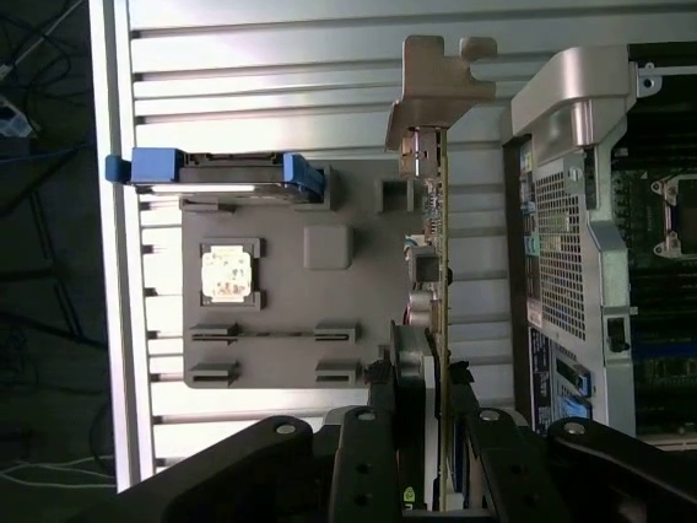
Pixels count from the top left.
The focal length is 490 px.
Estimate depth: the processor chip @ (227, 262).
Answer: 425 millimetres
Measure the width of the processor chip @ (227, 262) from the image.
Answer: 45 millimetres
